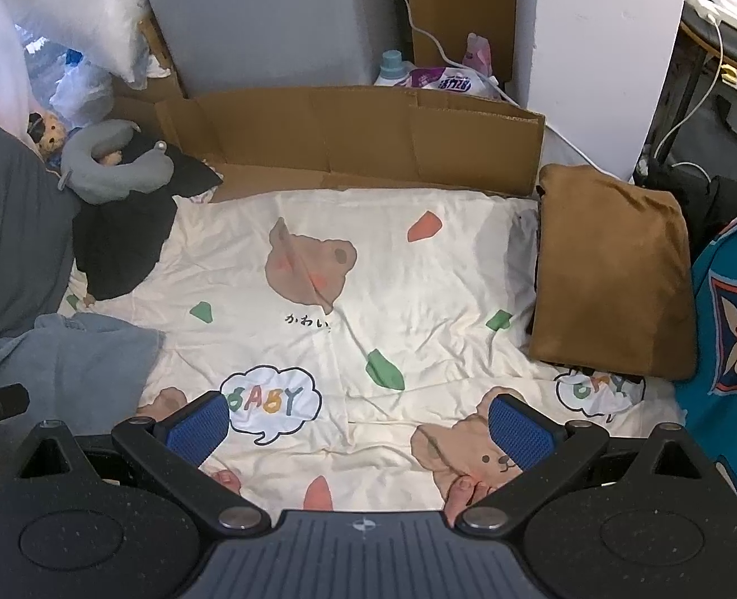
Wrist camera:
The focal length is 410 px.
[INFO] sensor-to-spot at [433, 480] distance: 53.9 centimetres
[INFO] the spot at [347, 403] / the spot at [618, 318] distance: 43.0 centimetres
[INFO] 3D distance between the spot at [27, 423] and the spot at [216, 173]: 72.6 centimetres
[INFO] distance between the spot at [18, 332] and the spot at [433, 480]: 86.6 centimetres
[INFO] camera range to the spot at [18, 332]: 66.3 centimetres
[INFO] depth to the spot at [216, 173]: 96.9 centimetres
[INFO] closer one (the spot at [27, 423], the spot at [300, 579]): the spot at [300, 579]
